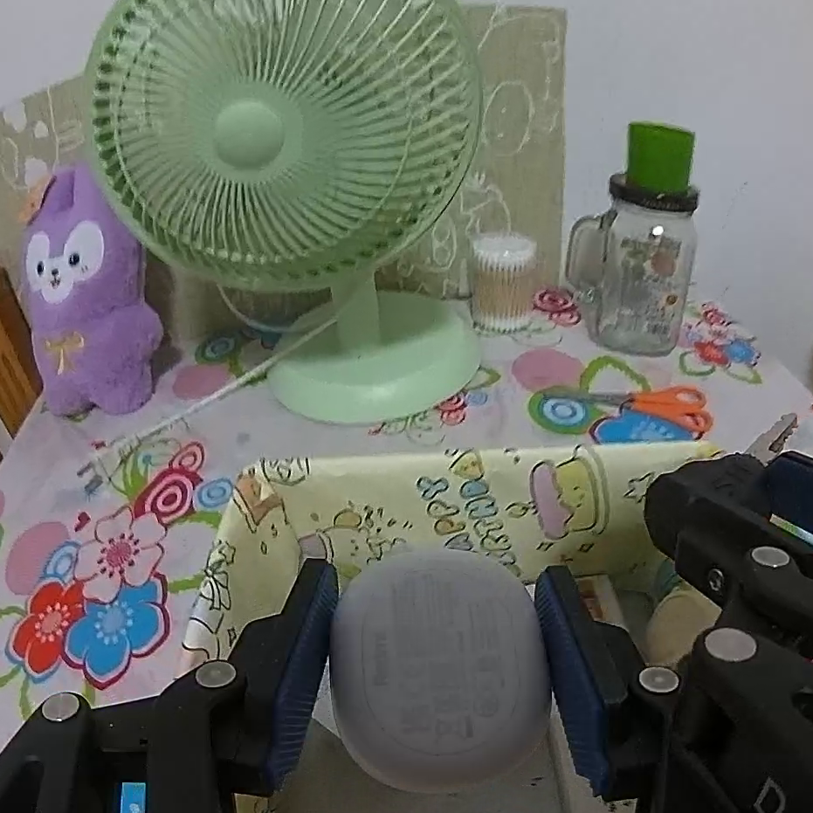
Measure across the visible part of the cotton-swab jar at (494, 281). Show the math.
Physical size ≈ 5.5 cm
Opposite edges: (470, 280), (535, 283)
Apparent size = sqrt((535 - 470)^2 + (283 - 280)^2) = 65 px
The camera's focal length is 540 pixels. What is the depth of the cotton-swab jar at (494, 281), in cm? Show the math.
Distance = focal length * physical size / apparent size = 540 * 5.5 / 65 = 45.7 cm
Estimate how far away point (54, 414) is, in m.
0.41
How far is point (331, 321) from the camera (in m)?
0.39
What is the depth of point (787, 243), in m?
0.53
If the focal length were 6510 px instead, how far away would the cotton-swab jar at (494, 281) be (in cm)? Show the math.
Distance = focal length * physical size / apparent size = 6510 * 5.5 / 65 = 550.8 cm
